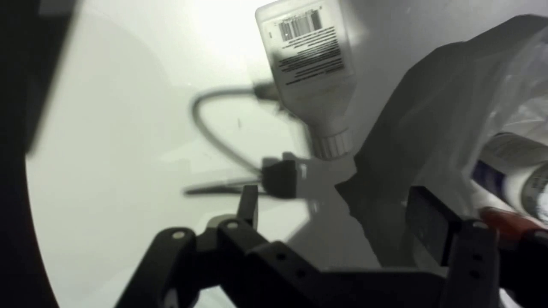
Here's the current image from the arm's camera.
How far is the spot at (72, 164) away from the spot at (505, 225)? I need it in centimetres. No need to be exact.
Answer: 38 cm.
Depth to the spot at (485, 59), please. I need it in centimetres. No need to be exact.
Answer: 20 cm.
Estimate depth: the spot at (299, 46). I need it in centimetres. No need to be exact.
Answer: 21 cm.
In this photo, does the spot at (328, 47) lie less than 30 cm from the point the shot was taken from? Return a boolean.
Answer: True
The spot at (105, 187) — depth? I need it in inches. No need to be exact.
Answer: 11 in.
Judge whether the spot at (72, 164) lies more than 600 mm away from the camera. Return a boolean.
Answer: False
